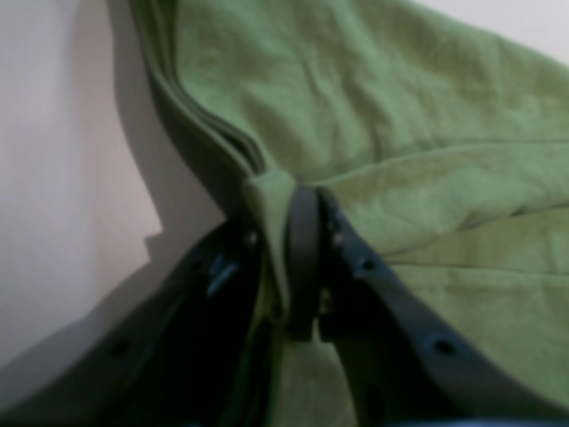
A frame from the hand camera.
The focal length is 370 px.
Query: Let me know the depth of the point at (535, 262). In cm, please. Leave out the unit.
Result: 17.4
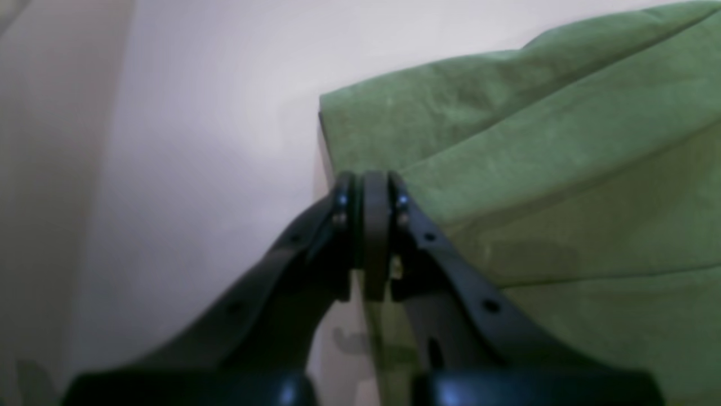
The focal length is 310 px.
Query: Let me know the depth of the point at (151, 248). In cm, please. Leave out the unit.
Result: 20.1
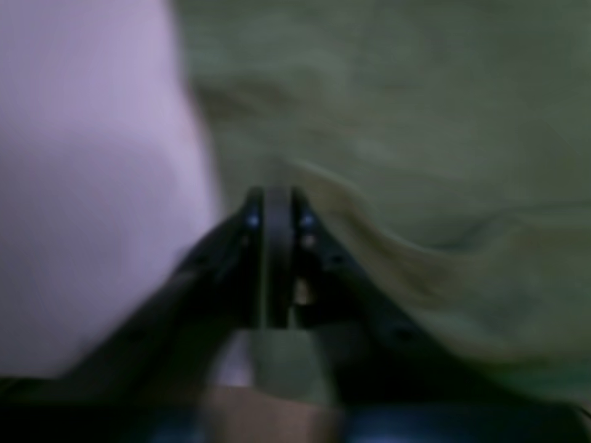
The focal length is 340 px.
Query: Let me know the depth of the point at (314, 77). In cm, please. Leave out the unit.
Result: 15.4
